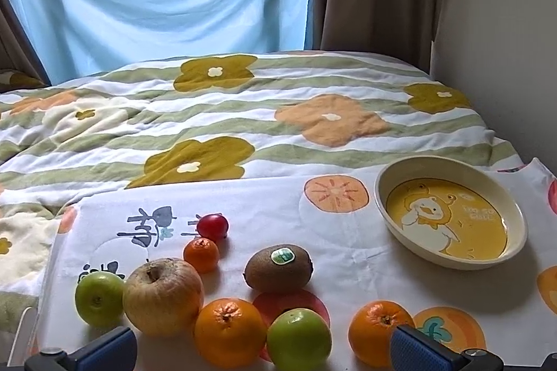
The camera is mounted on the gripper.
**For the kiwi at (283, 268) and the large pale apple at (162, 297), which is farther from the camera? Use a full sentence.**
Comparing the large pale apple at (162, 297) and the kiwi at (283, 268), the more distant object is the kiwi.

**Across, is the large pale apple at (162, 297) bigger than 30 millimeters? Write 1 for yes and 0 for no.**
1

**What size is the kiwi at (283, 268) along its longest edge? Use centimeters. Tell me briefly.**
At its longest, the kiwi at (283, 268) measures roughly 6.4 centimeters.

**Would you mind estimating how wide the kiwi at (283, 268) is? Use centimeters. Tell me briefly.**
Measured across, the kiwi at (283, 268) comes to 4.5 centimeters.

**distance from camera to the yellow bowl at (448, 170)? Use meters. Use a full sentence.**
The z-distance from the camera to the yellow bowl at (448, 170) is 0.490 meters.

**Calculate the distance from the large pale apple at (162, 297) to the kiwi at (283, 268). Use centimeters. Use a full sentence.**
distance from the large pale apple at (162, 297) to the kiwi at (283, 268) is roughly 11.4 centimeters

